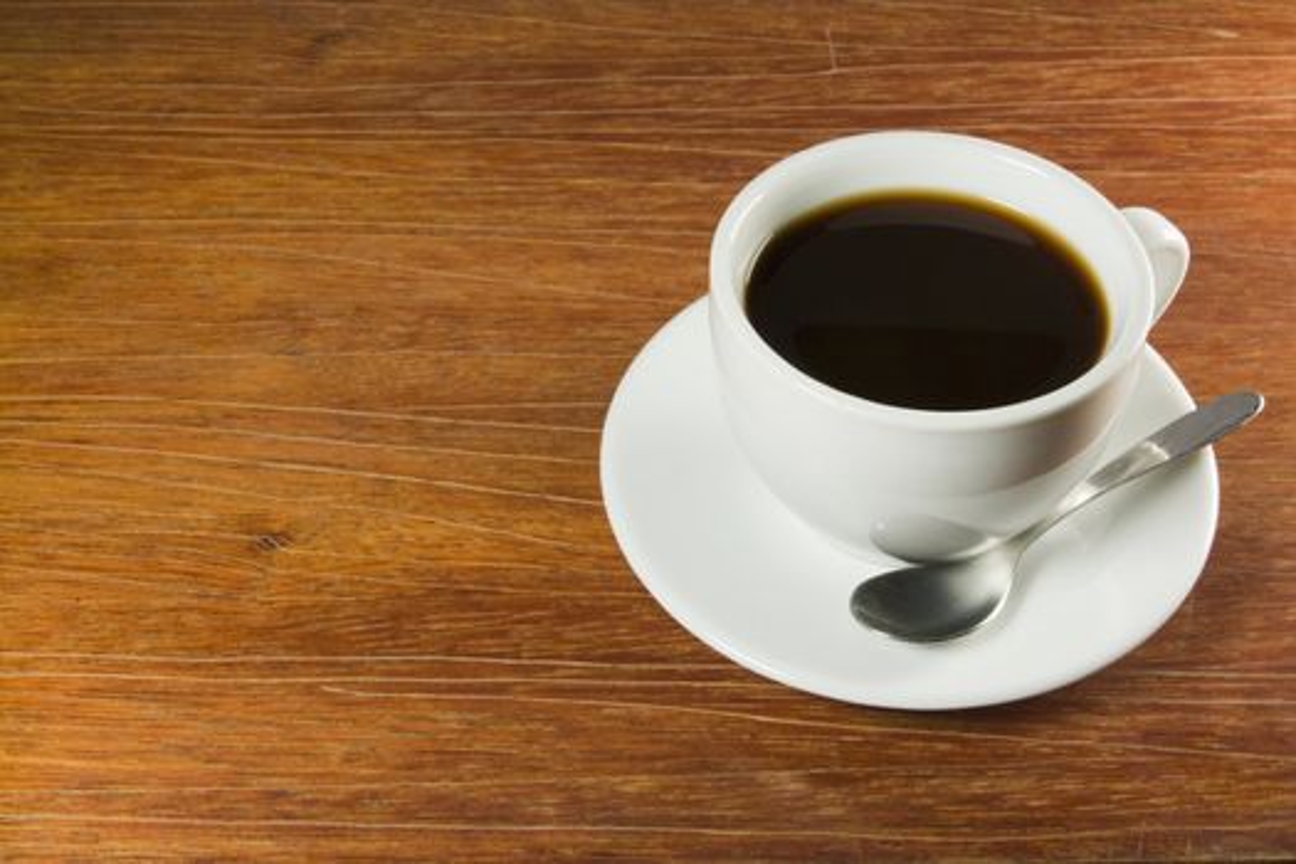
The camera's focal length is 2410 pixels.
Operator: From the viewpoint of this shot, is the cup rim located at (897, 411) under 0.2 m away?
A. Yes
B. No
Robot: B. No
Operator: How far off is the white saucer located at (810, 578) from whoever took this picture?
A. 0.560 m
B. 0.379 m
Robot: A. 0.560 m
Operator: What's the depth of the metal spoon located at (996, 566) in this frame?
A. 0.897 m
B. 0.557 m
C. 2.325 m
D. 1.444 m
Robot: B. 0.557 m
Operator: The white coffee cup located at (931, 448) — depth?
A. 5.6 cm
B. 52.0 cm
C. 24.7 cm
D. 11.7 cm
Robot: B. 52.0 cm
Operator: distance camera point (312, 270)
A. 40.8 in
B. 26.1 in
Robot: B. 26.1 in
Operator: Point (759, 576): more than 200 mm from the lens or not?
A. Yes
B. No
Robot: A. Yes
